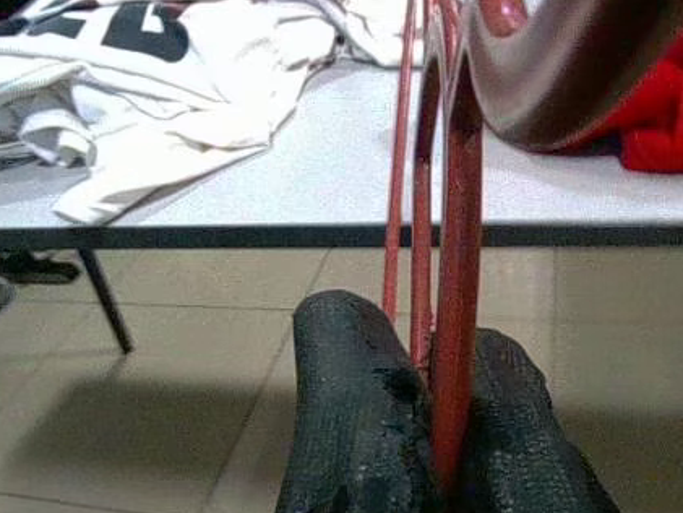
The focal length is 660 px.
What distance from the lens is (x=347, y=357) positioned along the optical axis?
7.2 centimetres

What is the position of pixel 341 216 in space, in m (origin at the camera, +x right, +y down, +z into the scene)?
(0.000, -0.021, 0.358)

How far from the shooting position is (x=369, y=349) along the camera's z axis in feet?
0.242

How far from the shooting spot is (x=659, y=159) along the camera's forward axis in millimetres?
331

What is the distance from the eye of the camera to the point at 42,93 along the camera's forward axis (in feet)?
1.554

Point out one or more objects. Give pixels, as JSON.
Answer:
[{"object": "wire", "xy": [443, 281]}]

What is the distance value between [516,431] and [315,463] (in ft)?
0.067

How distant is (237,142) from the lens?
443 millimetres

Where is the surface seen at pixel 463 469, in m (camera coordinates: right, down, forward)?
(0.012, 0.021, 0.063)

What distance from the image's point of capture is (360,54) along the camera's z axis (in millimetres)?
569

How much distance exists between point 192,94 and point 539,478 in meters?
0.464

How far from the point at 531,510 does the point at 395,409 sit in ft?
0.052

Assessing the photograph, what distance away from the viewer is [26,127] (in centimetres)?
47.2

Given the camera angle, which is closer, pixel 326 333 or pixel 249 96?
pixel 326 333

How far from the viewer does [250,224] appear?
0.368 metres

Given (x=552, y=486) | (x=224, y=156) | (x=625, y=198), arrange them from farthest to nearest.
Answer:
(x=224, y=156)
(x=625, y=198)
(x=552, y=486)

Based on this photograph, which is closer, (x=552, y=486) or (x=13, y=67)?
(x=552, y=486)

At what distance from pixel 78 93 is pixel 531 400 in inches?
18.34
